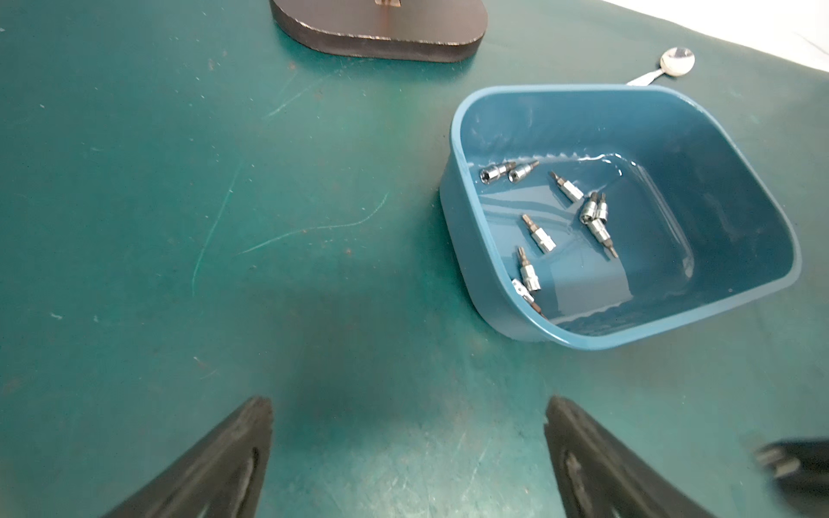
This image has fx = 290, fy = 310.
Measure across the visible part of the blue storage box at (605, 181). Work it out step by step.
Real size ~ 16.7 cm
Edge pixels: (576, 85), (653, 334)
Size in pixels = sqrt((653 - 576)**2 + (334 - 85)**2) = 261 px
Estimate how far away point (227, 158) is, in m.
0.207
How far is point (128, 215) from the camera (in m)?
0.180
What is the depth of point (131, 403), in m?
0.147
